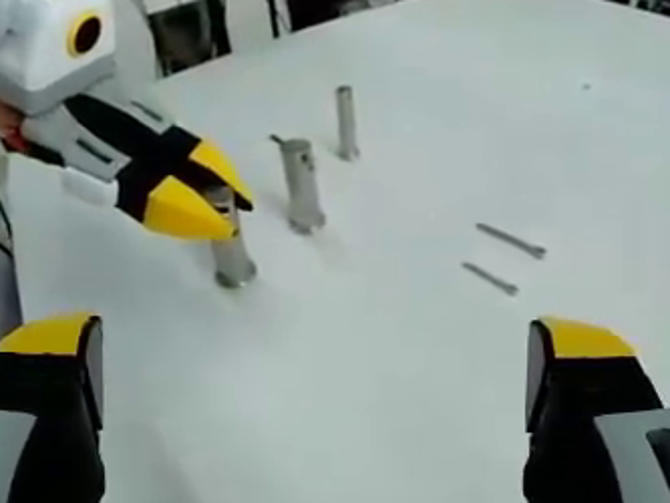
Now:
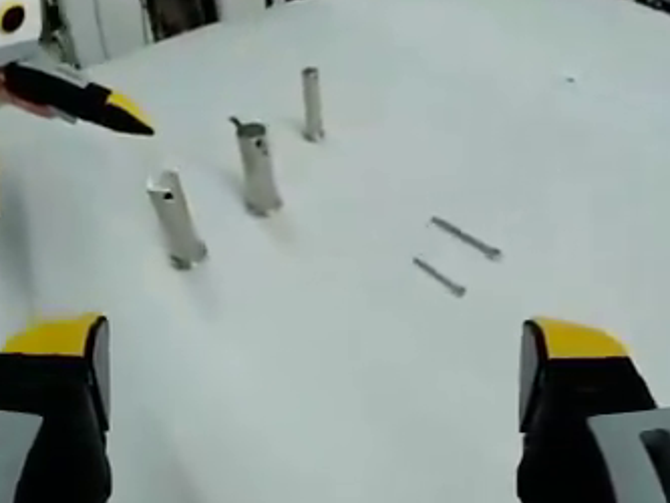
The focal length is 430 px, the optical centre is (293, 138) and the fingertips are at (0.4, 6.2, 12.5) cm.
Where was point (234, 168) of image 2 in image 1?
[277, 187]
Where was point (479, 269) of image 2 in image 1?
[527, 268]
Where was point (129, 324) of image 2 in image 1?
[178, 345]
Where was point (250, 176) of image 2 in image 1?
[294, 193]
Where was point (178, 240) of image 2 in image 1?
[225, 260]
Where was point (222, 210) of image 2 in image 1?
[267, 229]
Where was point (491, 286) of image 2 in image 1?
[541, 284]
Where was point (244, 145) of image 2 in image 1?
[288, 162]
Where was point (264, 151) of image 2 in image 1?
[310, 166]
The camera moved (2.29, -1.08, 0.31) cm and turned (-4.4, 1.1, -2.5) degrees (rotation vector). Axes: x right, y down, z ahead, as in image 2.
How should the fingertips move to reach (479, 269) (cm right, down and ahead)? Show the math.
Match in image 1: (527, 268)
Lens distortion: too large to triangulate
Estimated depth: about 23.4 cm
Right of the camera: about 11.2 cm
Down from the camera: about 7.9 cm
From the fingertips = (right, down, depth) - fingertips = (11.2, 7.9, 23.4) - (0.4, 6.2, 12.5) = (10.8, 1.7, 10.9) cm
If I closed now, would that point be between the fingertips? no
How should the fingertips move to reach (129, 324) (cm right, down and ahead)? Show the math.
Match in image 1: (178, 345)
Lens distortion: too large to triangulate
Estimated depth: about 22.1 cm
Right of the camera: about -9.6 cm
Down from the camera: about 10.9 cm
From the fingertips = (right, down, depth) - fingertips = (-9.6, 10.9, 22.1) - (0.4, 6.2, 12.5) = (-10.0, 4.7, 9.6) cm
If I closed now, would that point be between the fingertips? no
